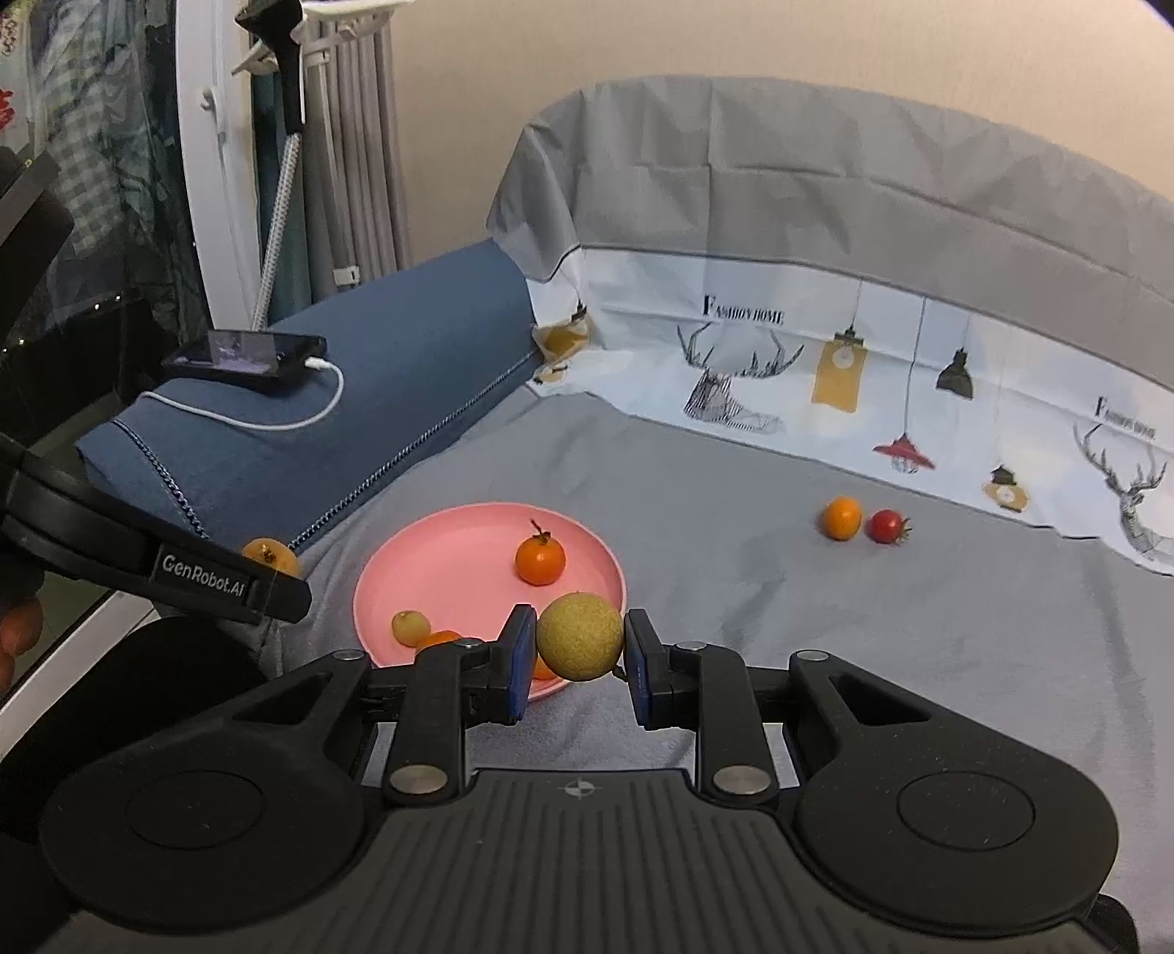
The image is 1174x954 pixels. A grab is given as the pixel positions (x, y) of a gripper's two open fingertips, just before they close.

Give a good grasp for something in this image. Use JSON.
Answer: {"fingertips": [[818, 501], [864, 549]]}

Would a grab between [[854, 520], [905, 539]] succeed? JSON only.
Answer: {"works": false, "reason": "blocked"}

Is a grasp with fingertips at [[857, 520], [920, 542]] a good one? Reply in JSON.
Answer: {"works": false, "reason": "blocked"}

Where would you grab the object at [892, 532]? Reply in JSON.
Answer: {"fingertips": [[863, 506], [916, 553]]}

